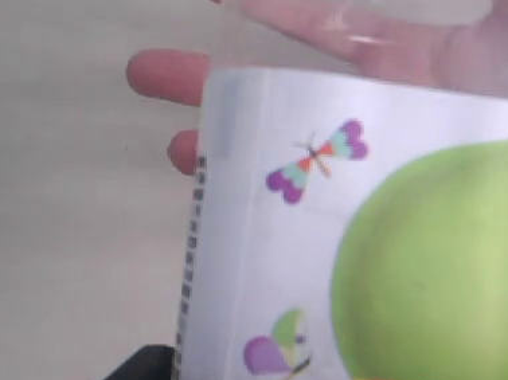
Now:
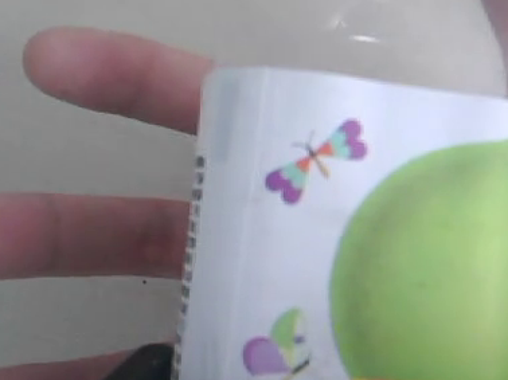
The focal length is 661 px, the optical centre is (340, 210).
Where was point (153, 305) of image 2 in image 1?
hidden
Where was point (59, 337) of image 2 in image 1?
hidden
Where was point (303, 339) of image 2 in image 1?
moved
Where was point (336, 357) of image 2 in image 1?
moved
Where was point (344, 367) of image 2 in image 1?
moved
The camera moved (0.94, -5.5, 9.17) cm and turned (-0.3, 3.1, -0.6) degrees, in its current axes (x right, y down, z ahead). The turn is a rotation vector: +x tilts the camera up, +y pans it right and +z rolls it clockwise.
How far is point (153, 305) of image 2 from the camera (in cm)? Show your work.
In image 1: hidden, so can't triangulate
Depth ≈ 20.1 cm
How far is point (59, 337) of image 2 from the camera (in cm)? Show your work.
In image 1: hidden, so can't triangulate
Depth ≈ 20.0 cm
